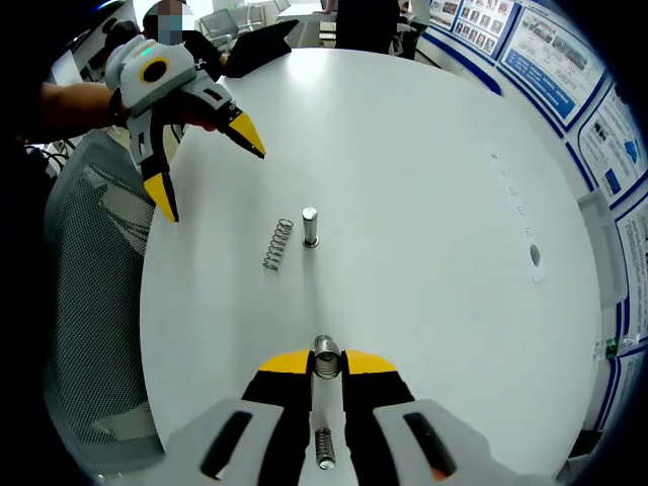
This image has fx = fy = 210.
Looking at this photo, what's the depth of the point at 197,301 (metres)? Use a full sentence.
The distance from the camera to the point at 197,301 is 0.189 metres.

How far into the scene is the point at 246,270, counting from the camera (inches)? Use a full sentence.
The point at 246,270 has a depth from the camera of 8.0 inches.

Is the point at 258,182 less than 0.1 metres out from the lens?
No

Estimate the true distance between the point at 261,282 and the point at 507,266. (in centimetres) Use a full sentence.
Measured in 3D, the distance from the point at 261,282 to the point at 507,266 is 32.3 centimetres.

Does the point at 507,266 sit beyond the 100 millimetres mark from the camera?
Yes

